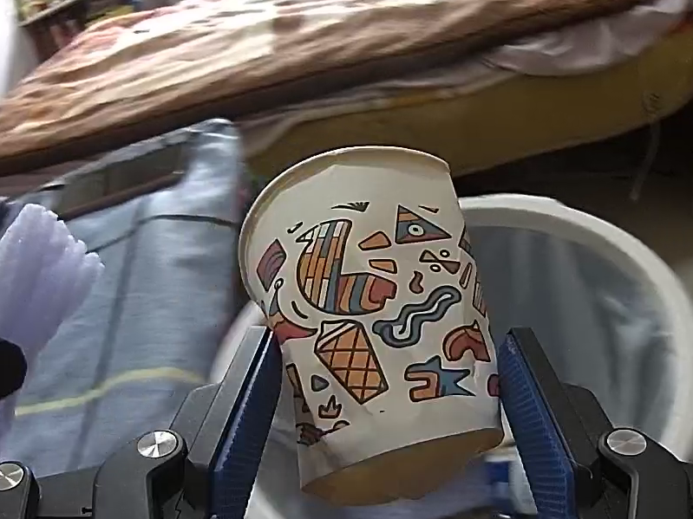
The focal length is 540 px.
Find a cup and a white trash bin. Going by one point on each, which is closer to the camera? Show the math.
Cup: pixel (356, 262), depth ≈ 12.1 cm
White trash bin: pixel (616, 321), depth ≈ 28.1 cm
Depths: 12.1 < 28.1
Closer to the camera: cup
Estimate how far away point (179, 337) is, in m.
0.290
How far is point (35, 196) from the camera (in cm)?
51.2
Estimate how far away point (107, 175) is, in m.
0.506
